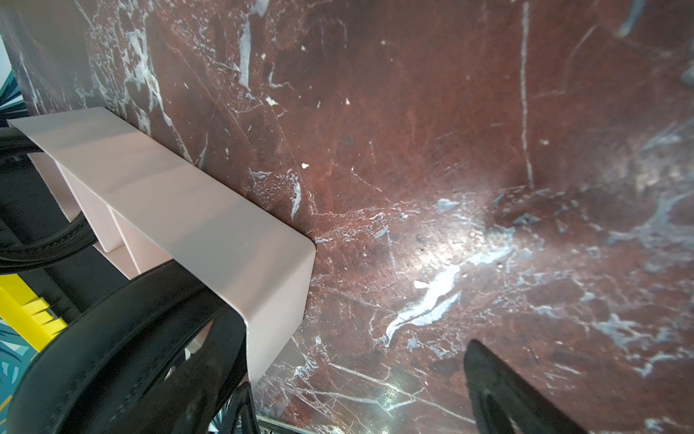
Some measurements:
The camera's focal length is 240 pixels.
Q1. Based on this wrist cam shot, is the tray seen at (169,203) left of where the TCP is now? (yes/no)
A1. yes

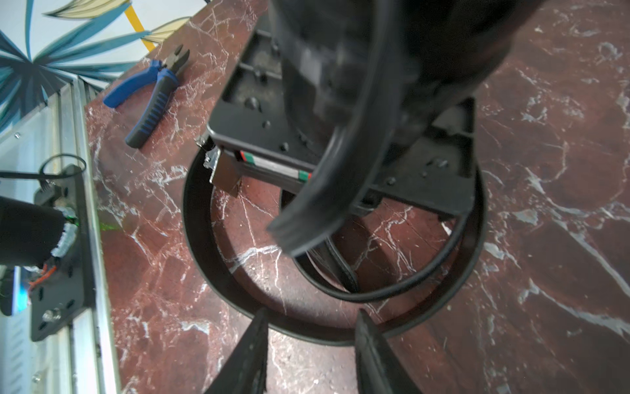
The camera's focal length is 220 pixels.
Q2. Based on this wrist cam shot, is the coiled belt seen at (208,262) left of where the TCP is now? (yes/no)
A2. yes

